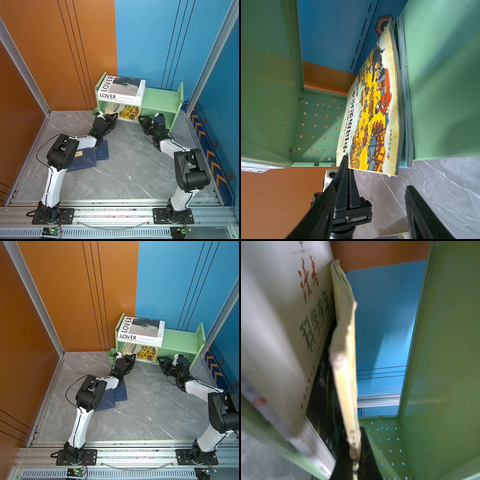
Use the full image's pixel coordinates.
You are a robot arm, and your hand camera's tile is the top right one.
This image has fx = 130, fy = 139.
the yellow illustrated book near (375, 115) separation from fingertips	11.2 cm
